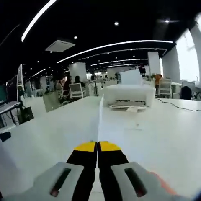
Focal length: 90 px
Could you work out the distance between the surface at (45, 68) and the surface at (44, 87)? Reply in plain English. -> Close to 120.6 cm.
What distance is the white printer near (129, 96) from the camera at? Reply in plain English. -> Close to 66.0 cm.
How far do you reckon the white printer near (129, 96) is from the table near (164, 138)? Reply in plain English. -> Best guess: 44.0 cm.
